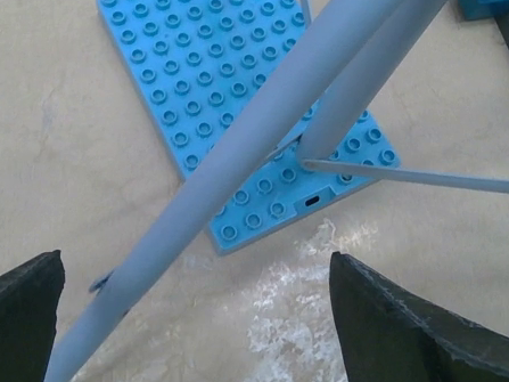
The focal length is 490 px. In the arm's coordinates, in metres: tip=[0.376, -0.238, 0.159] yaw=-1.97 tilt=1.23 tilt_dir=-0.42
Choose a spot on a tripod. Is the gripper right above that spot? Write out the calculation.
Tripod: pixel (360, 37)
Going straight down, the gripper lands at: (188, 321)
Offset right in the image ≈ 0.035 m
Offset up in the image ≈ 0.039 m
Image right, in the arm's axes = (cos(yaw), sin(yaw)) = (cos(-1.97), sin(-1.97)) = (-0.389, -0.921)
Image up, in the arm's axes = (-sin(yaw), cos(yaw)) = (0.921, -0.389)
Move = offset right × image right + offset up × image up = 0.035 × (-0.389, -0.921) + 0.039 × (0.921, -0.389) = (0.022, -0.047) m
Goal = tip + move = (0.376, -0.238) + (0.022, -0.047) = (0.398, -0.285) m
Distance to move = √(0.022² + (-0.047)²) = 0.052 m
Lined up (within 0.02 m)? 0.052 ≥ 0.02, so no
